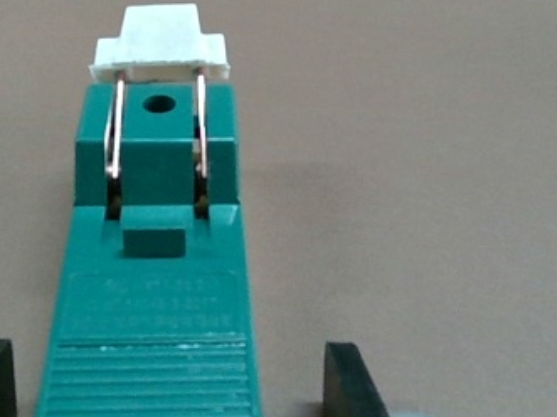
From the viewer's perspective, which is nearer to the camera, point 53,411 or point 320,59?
point 53,411

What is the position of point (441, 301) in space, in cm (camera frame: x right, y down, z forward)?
(4.6, 2.6, 19.2)

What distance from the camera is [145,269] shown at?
0.150 meters

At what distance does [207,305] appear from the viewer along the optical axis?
0.473 feet

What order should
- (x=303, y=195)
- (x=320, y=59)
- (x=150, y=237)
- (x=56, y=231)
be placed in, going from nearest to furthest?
(x=150, y=237), (x=56, y=231), (x=303, y=195), (x=320, y=59)

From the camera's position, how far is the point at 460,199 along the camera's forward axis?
226 mm

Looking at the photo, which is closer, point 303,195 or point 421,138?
point 303,195

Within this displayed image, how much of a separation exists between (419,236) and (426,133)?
5.8cm

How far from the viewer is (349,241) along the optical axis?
207mm

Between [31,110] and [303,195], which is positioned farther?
[31,110]

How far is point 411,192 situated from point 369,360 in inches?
2.81

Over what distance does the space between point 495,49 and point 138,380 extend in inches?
9.63

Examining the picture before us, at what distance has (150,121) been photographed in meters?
0.164

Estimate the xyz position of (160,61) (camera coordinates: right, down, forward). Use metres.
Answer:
(-0.033, -0.041, 0.178)

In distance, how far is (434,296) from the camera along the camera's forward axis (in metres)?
0.193

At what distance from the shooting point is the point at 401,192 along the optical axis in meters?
0.226

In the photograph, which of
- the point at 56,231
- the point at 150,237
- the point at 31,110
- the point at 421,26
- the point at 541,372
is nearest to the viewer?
the point at 150,237

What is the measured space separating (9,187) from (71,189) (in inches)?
0.81

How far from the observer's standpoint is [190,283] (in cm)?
14.8

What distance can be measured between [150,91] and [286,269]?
66 millimetres

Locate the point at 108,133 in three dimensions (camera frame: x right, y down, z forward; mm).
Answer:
(-43, -19, 161)

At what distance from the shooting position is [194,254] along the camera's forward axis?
6.09 inches
